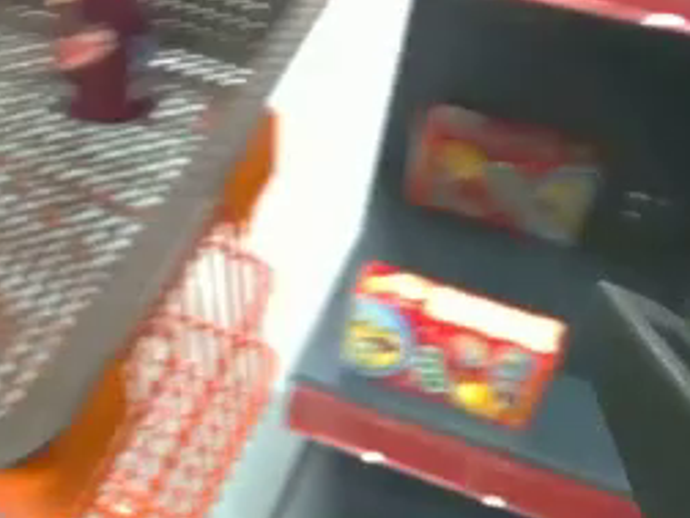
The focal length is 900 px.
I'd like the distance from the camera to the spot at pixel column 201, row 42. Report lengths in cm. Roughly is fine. It's about 50 cm away.
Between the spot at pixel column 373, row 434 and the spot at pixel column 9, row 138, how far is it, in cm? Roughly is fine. 37 cm
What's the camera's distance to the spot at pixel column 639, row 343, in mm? The spot at pixel column 639, row 343 sits about 120 mm away.
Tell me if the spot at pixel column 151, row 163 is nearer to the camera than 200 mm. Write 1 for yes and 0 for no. 0
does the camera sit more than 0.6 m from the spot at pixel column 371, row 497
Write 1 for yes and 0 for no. 1
